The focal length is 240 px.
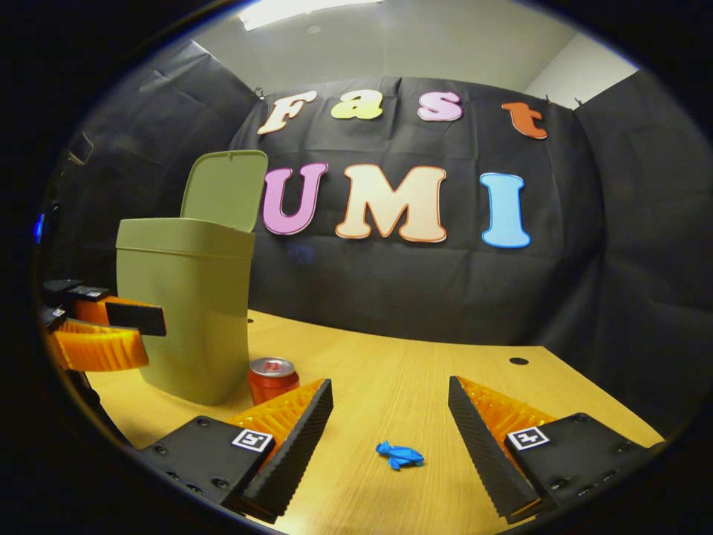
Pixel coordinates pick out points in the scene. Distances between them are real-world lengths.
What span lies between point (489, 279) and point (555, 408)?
50.9cm

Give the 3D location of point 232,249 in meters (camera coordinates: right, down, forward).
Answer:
(-0.194, -0.033, 0.327)

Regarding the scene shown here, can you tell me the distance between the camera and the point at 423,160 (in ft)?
2.461

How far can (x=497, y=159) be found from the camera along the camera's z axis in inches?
25.86

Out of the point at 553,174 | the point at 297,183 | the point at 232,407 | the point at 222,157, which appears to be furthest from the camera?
the point at 297,183

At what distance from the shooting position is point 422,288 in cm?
73.8

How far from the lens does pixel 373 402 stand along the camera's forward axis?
0.333m

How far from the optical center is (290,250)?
915mm

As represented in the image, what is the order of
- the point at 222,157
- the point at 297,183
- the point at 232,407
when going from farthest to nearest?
the point at 297,183, the point at 222,157, the point at 232,407

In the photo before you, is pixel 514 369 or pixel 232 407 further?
pixel 514 369

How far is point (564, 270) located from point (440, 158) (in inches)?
25.12

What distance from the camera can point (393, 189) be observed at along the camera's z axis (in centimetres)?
78.1

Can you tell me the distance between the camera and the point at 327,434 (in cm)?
23.8

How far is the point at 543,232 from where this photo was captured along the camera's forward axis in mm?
595

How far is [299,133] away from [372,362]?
3.732 feet

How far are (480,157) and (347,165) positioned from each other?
507 millimetres

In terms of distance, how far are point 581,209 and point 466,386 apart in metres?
0.922

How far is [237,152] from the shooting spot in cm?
41.2

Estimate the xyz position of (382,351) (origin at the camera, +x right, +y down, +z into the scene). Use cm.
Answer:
(6.6, 25.9, 60.3)

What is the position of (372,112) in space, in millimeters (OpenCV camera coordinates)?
(35, -791, 843)

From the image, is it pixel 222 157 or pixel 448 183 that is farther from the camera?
pixel 448 183

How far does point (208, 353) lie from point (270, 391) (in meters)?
0.125

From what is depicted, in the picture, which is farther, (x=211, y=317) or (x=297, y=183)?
(x=297, y=183)
